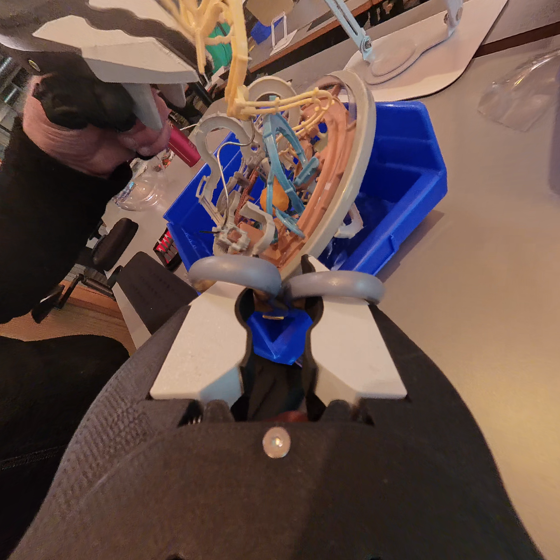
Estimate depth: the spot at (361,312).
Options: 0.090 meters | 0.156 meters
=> 0.090 meters
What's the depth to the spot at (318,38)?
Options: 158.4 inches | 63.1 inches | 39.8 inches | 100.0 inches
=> 63.1 inches
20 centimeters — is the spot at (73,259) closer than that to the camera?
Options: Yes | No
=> No
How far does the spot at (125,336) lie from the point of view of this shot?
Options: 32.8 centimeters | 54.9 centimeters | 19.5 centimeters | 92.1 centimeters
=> 92.1 centimeters
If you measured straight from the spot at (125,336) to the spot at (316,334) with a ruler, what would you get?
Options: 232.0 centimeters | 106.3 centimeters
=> 106.3 centimeters
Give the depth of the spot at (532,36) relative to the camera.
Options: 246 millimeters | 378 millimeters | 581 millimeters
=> 246 millimeters
